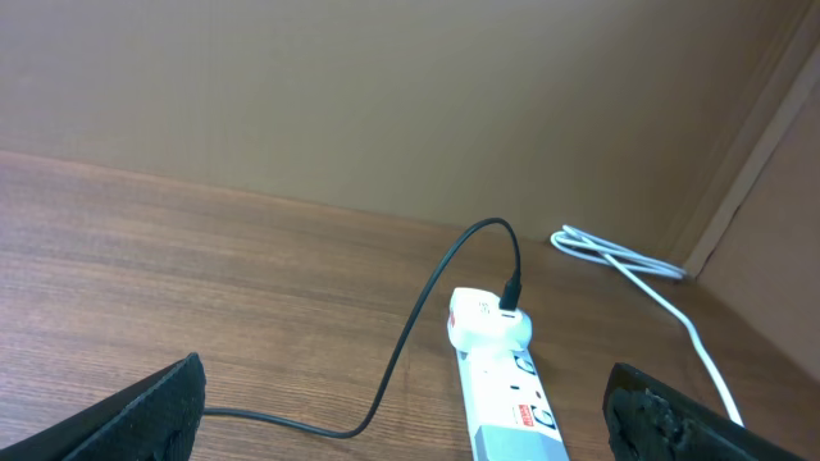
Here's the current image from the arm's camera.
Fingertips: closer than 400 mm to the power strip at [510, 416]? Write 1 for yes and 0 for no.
1
